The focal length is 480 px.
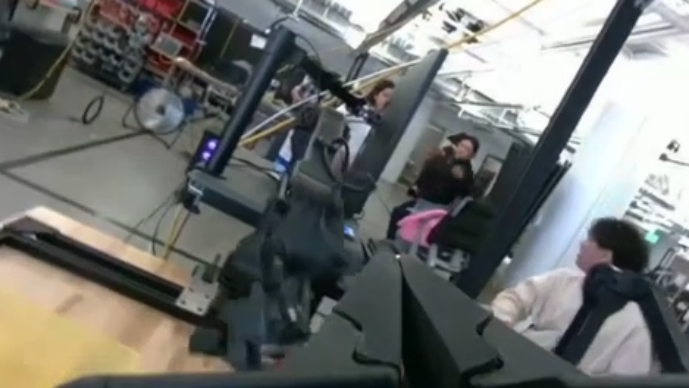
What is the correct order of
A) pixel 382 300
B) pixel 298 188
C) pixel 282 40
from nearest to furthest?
pixel 382 300
pixel 298 188
pixel 282 40

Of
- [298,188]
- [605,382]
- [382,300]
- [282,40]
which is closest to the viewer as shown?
[605,382]

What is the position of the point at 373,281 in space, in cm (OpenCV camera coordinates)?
(0.5, 1.6, 8.9)

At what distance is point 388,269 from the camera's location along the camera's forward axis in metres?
0.095

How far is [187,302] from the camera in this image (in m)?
0.851

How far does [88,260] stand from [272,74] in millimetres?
545

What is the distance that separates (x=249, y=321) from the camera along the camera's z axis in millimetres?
474

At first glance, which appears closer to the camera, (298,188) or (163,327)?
(298,188)

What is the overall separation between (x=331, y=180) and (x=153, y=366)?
0.379m

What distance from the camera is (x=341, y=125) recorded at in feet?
2.296

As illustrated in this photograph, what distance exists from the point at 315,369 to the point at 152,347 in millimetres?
760

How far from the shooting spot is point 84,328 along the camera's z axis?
698 millimetres

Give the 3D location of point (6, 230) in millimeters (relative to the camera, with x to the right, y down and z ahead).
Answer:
(-568, 61, 811)

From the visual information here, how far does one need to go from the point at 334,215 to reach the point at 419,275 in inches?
18.17

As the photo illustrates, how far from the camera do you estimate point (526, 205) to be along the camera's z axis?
2.334ft

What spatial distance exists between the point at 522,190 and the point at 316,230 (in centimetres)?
34.9

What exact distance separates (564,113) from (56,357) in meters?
0.774

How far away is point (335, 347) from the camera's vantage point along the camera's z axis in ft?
0.213

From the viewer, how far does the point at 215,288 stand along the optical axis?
91.4 cm

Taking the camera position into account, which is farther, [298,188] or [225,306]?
[225,306]

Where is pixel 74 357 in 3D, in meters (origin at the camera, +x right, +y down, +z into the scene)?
(-0.358, 0.217, 0.637)

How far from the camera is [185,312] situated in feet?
2.734

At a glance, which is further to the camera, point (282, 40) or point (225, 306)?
point (282, 40)
